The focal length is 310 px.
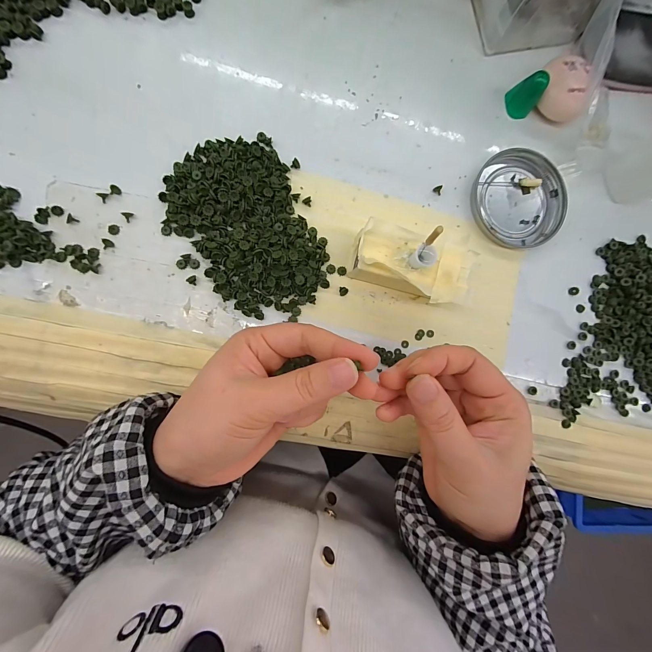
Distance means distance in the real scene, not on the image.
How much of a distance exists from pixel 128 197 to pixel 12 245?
7.7cm

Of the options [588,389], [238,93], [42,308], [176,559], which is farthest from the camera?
[588,389]

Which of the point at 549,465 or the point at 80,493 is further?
the point at 549,465

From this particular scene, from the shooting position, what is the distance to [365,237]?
0.684ft

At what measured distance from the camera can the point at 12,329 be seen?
203 mm

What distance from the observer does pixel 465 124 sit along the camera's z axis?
0.844ft

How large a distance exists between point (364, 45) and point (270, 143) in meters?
0.112

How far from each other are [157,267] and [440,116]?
0.253m

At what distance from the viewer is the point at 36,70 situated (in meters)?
0.219

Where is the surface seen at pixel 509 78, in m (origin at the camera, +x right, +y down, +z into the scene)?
(0.156, -0.210, 0.263)

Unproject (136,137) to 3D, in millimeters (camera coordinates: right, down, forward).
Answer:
(-136, -135, 223)

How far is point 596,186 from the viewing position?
0.889ft

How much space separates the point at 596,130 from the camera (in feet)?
0.823

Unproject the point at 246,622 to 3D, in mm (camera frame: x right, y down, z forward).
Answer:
(-42, 156, 164)

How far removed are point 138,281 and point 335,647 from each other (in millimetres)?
253

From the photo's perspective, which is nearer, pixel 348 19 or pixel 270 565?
pixel 270 565

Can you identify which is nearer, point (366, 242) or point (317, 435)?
point (366, 242)

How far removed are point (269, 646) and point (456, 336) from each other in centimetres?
22.4

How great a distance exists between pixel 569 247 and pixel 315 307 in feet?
0.740

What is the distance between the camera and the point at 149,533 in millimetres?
153

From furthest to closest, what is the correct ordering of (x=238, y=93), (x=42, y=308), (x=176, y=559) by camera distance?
(x=238, y=93)
(x=42, y=308)
(x=176, y=559)

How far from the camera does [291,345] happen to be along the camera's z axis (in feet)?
0.587

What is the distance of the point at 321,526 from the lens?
8.81 inches
